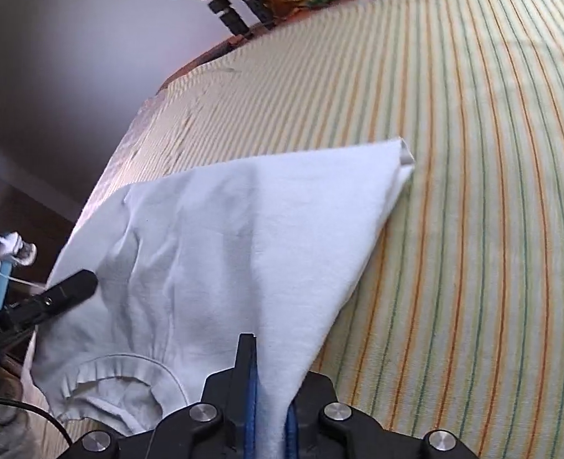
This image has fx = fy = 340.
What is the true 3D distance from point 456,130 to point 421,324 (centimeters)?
Around 10.4 cm.
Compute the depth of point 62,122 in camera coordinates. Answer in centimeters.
Around 87.8 cm.
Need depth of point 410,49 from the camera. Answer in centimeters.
Around 21.1 cm.
